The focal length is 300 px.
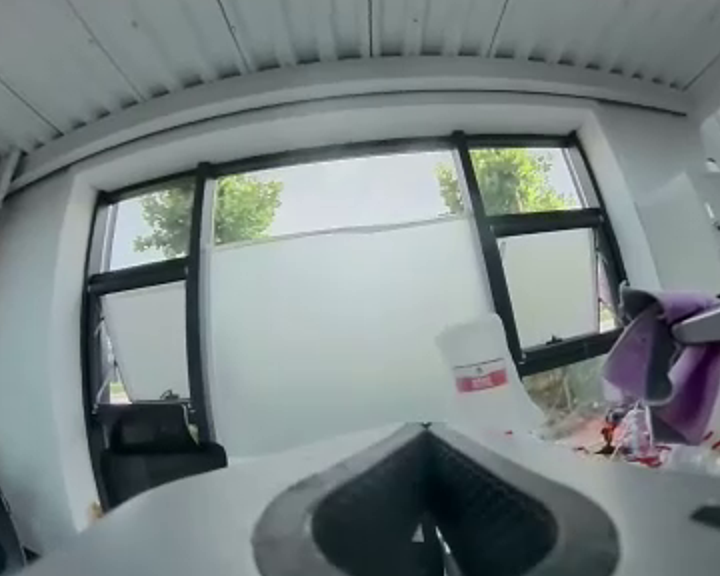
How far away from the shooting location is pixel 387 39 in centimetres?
139.1

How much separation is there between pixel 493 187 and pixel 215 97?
1.812 m

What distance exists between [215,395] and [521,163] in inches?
96.97

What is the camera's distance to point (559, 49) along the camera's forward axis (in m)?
1.322

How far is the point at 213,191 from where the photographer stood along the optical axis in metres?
1.951

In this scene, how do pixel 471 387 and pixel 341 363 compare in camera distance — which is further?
pixel 341 363

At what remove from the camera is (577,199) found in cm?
171.0

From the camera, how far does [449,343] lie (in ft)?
3.682

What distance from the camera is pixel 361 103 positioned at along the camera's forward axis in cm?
156.9

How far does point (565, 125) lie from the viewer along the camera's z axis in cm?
162.5

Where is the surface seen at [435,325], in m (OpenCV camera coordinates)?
(0.410, 0.209, 1.625)

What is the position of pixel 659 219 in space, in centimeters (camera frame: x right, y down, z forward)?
(169.5, -38.4, 118.5)

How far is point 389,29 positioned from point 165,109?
140.8cm

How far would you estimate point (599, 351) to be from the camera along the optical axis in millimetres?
1459

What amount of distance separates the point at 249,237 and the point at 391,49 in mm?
1424

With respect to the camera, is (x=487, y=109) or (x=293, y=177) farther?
(x=293, y=177)

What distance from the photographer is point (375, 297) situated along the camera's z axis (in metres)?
1.695

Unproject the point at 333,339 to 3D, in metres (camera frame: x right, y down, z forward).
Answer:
(-0.151, 0.281, 1.676)

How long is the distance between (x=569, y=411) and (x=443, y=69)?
7.808ft

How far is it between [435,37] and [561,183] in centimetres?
130.0

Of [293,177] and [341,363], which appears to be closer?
[341,363]
